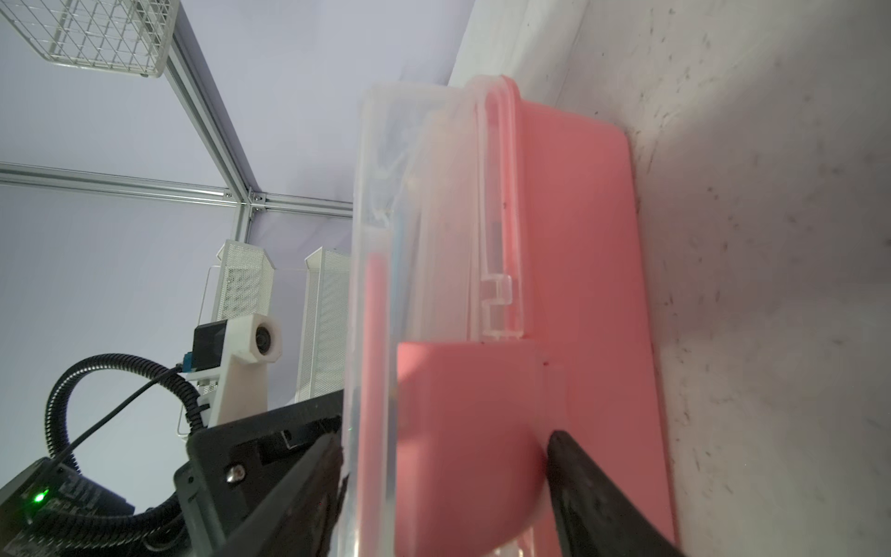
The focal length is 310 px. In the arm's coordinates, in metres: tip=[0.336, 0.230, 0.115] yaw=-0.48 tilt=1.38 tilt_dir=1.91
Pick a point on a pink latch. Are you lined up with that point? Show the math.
Pink latch: pixel (463, 385)
Spot straight below the gripper: (697, 436)
Error right in the image ~ 0.018 m (as if seen from straight overhead; perspective puts the point's pixel left of the landing spot)
Error up in the image ~ 0.019 m
Image right, in the arm's axes = (cos(yaw), sin(yaw)) = (cos(-0.48), sin(-0.48)) = (0.887, -0.462)
Image up, in the arm's axes = (-sin(yaw), cos(yaw)) = (0.462, 0.887)
Move = error right * image right + error up * image up = 0.018 * (0.887, -0.462) + 0.019 * (0.462, 0.887) = (0.025, 0.009) m
New position = tip + move = (0.336, 0.230) + (0.025, 0.009) = (0.361, 0.239) m
Length of the move = sqrt(0.025**2 + 0.009**2) = 0.027 m
Lined up (within 0.02 m)? 0.027 >= 0.02, so no
